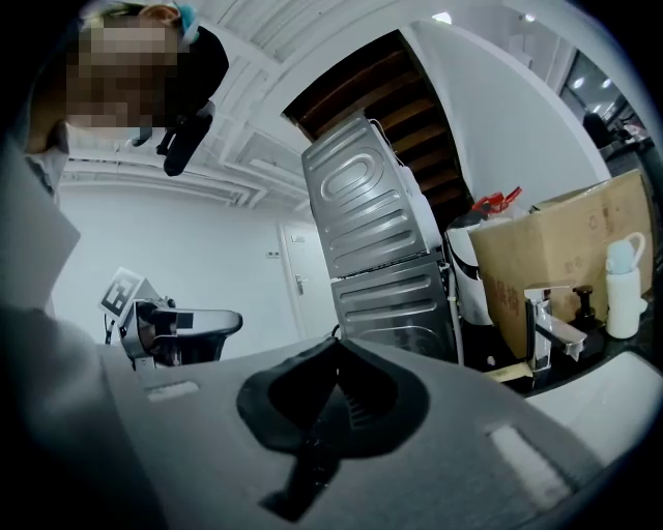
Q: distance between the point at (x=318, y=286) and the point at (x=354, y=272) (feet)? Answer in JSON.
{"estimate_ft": 7.4}
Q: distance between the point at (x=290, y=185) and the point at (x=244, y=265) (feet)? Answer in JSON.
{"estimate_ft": 4.2}
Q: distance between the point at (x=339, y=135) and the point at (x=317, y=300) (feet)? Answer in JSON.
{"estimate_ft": 8.2}
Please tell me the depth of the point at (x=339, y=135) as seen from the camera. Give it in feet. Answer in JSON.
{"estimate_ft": 2.4}
